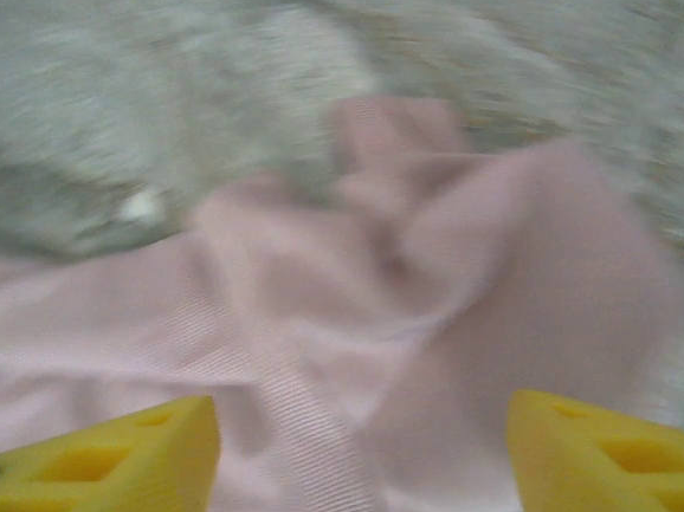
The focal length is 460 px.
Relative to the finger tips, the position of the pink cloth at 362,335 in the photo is higher.
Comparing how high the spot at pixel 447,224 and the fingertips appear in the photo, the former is higher.
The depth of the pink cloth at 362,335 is 17.2 centimeters.
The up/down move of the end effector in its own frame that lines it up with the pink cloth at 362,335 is 3.3 centimeters down.
